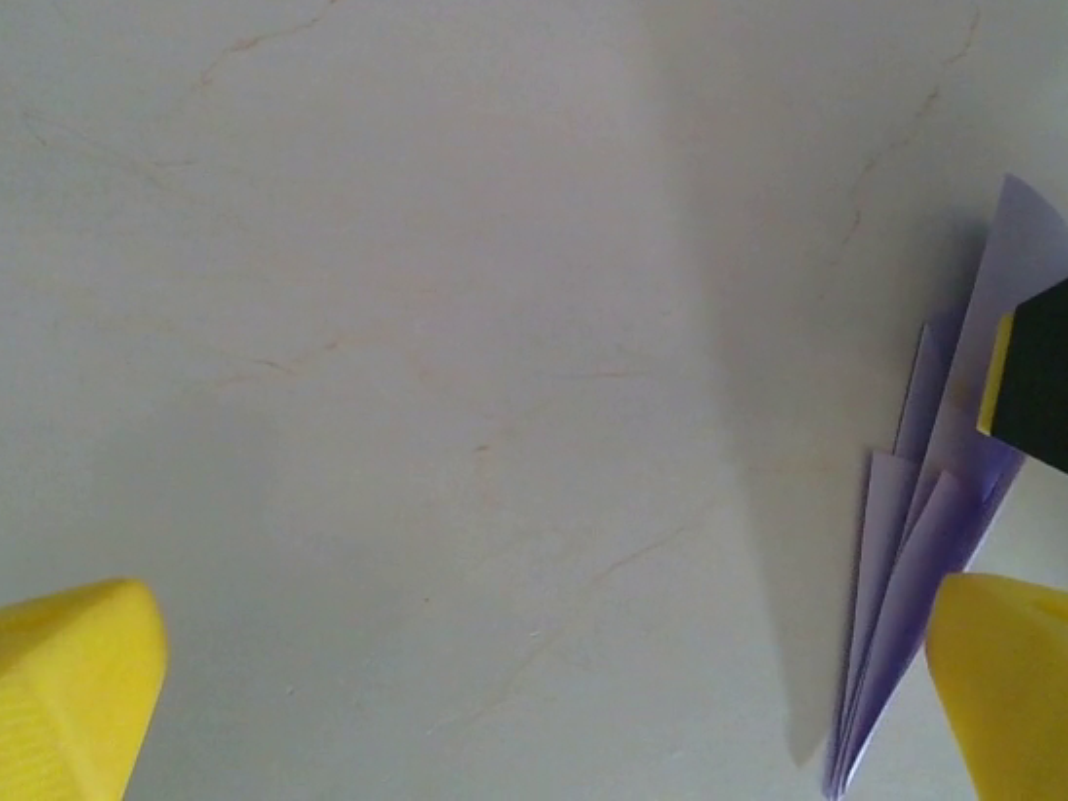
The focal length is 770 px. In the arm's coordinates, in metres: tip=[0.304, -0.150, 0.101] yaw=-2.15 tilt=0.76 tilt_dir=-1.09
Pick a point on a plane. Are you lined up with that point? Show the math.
Plane: pixel (922, 527)
Going straight down, the gripper lands at: (382, 558)
Gap right in the picture ≈ 0.165 m
Gap up in the picture ≈ 0.000 m
Picture right, in the arm's axes = (cos(yaw), sin(yaw)) = (cos(-2.15), sin(-2.15)) = (-0.547, -0.837)
Picture up, in the arm's axes = (-sin(yaw), cos(yaw)) = (0.837, -0.547)
Move = gap right × picture right + gap up × picture up = 0.165 × (-0.547, -0.837) + 0.000 × (0.837, -0.547) = (-0.090, -0.138) m
Target = tip + move = (0.304, -0.150) + (-0.090, -0.138) = (0.214, -0.288) m
Distance to move = √((-0.090)² + (-0.138)²) = 0.165 m
Lined up (within 0.02 m)? 0.165 ≥ 0.02, so no
